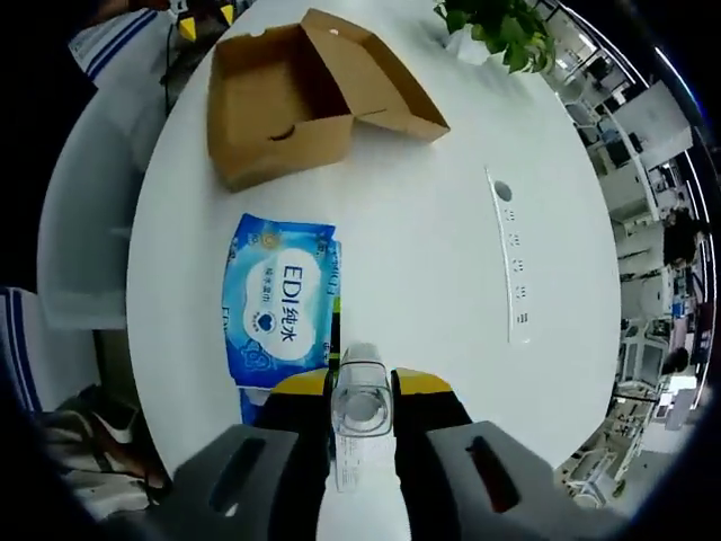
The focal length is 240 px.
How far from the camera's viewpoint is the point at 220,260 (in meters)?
0.247

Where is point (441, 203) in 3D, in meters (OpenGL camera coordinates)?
(0.110, 0.086, -0.306)

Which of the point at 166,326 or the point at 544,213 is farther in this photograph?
the point at 544,213

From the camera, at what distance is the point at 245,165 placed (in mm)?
217

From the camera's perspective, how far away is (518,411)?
0.911 feet

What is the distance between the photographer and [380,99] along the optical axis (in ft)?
0.833

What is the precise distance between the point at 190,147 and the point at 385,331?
1.276 feet

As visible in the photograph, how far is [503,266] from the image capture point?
0.309m

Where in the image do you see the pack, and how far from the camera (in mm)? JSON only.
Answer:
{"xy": [279, 311], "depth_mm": 215}

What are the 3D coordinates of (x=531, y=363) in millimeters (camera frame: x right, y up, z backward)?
(280, -161, -294)

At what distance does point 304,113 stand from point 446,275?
1.011 feet

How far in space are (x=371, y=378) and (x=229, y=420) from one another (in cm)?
25.0

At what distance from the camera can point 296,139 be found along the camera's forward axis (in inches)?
8.34

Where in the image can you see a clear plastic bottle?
[362,406]

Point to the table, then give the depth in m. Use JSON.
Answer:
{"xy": [451, 259], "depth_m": 0.295}

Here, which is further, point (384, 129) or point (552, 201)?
point (552, 201)

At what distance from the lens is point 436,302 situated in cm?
28.2

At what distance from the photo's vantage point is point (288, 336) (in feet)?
0.701

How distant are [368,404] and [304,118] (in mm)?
352

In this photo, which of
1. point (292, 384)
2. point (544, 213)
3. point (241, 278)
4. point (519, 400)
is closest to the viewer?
point (292, 384)
